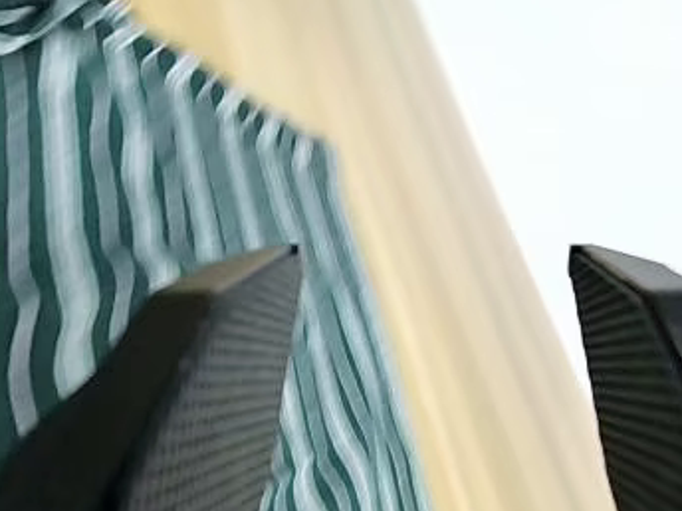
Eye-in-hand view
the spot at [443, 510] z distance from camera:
0.363 meters
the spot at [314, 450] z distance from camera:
0.289 meters
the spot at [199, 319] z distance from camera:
0.070 meters
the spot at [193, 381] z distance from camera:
0.065 meters
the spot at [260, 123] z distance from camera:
0.359 meters
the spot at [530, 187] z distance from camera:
0.693 meters
